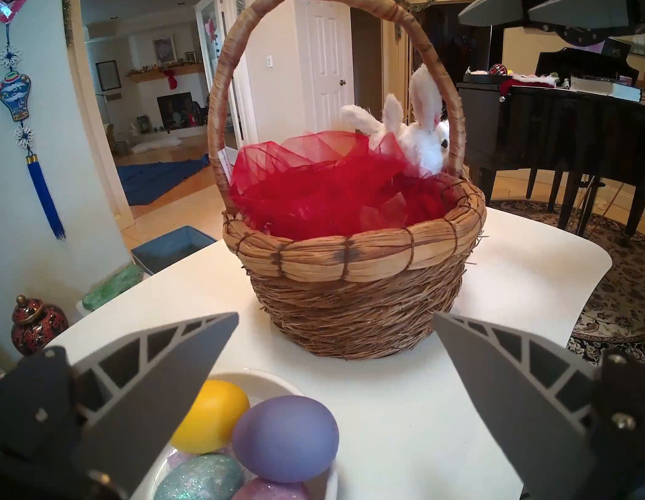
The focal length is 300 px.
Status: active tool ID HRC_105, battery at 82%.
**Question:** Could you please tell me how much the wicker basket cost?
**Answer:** Sorry, I can't tell its price.

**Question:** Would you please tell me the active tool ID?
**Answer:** The active tool ID is HRC_105.

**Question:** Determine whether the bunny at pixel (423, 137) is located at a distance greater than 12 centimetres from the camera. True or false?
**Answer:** True

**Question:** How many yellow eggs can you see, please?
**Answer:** One yellow egg.

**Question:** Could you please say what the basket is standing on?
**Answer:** The basket is standing on a smooth white tabletop.

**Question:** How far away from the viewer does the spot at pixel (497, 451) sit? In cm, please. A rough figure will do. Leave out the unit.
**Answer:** 18

